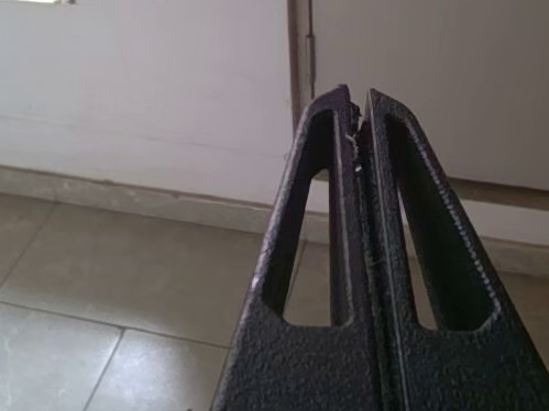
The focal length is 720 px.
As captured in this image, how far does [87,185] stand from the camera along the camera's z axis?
5.213 feet

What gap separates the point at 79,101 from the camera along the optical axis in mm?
1433

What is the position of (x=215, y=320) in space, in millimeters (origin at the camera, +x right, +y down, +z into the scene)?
(-115, 217, 1406)

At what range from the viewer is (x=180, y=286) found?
1468 mm

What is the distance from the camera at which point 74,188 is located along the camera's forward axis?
63.18 inches

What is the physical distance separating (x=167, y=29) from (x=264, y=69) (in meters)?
0.186

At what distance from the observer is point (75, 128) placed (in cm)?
148.6

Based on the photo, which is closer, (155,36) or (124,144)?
(155,36)

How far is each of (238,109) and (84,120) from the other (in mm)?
342

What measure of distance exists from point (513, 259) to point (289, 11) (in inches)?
26.28

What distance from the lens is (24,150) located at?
1577mm

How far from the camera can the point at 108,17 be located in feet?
4.166

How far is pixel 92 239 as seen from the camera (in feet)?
5.134

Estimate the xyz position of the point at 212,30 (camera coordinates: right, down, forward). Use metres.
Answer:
(-0.109, -0.308, 1.234)

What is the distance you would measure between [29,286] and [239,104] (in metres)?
0.577

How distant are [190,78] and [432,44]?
44.6 centimetres

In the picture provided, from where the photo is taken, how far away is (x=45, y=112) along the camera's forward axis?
4.847ft

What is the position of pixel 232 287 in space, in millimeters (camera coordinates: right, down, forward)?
(-85, 160, 1458)

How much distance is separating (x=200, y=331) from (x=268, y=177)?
32.7cm
